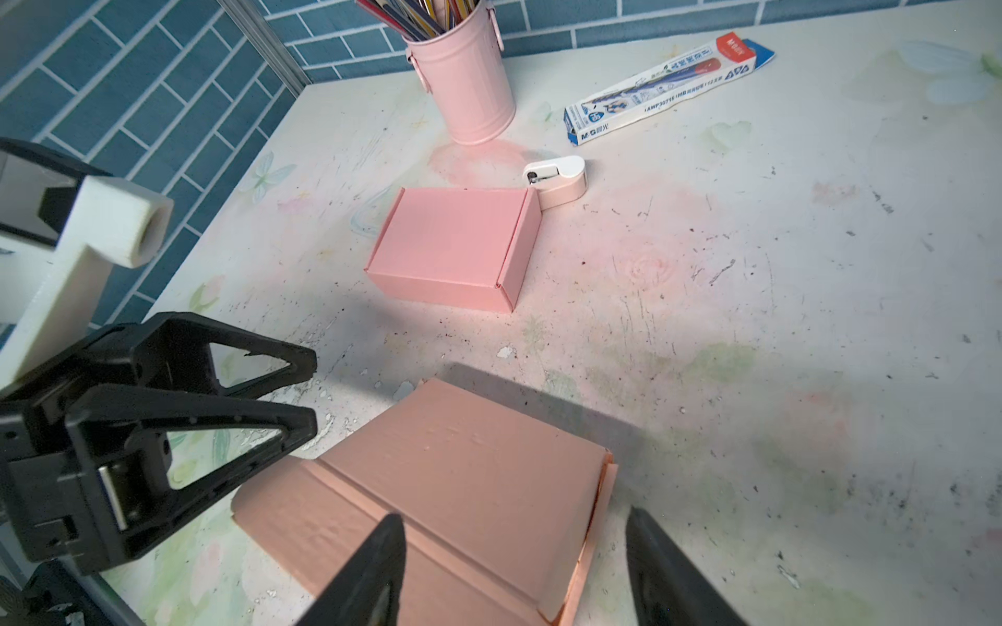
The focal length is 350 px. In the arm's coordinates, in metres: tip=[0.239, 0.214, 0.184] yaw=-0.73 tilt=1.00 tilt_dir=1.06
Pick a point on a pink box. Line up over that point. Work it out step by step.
Pink box: pixel (457, 238)
Where the gripper would land: (566, 530)
Error right in the picture: about -0.089 m
Error up in the picture: about 0.226 m
Picture right, in the arm's axes = (cos(yaw), sin(yaw)) = (cos(-0.73), sin(-0.73)) = (0.745, -0.667)
Picture up, in the arm's axes = (-sin(yaw), cos(yaw)) = (0.667, 0.745)
Move = error right * picture right + error up * picture up = -0.089 * (0.745, -0.667) + 0.226 * (0.667, 0.745) = (0.084, 0.228) m
New position = tip + move = (0.239, 0.214) + (0.084, 0.228) = (0.323, 0.442) m
Distance to move = sqrt(0.084^2 + 0.228^2) = 0.243 m
Lined up before moving (within 0.02 m)? 0.243 >= 0.02, so no
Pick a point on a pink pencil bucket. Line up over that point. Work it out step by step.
Pink pencil bucket: pixel (457, 61)
Where the gripper would land: (566, 530)
Error right in the picture: about -0.077 m
Error up in the picture: about 0.401 m
Picture right, in the arm's axes = (cos(yaw), sin(yaw)) = (cos(-0.73), sin(-0.73)) = (0.745, -0.667)
Picture up, in the arm's axes = (-sin(yaw), cos(yaw)) = (0.667, 0.745)
Move = error right * picture right + error up * picture up = -0.077 * (0.745, -0.667) + 0.401 * (0.667, 0.745) = (0.210, 0.350) m
New position = tip + move = (0.239, 0.214) + (0.210, 0.350) = (0.449, 0.564) m
Distance to move = sqrt(0.210^2 + 0.350^2) = 0.408 m
Lined up before moving (within 0.02 m)? 0.408 >= 0.02, so no
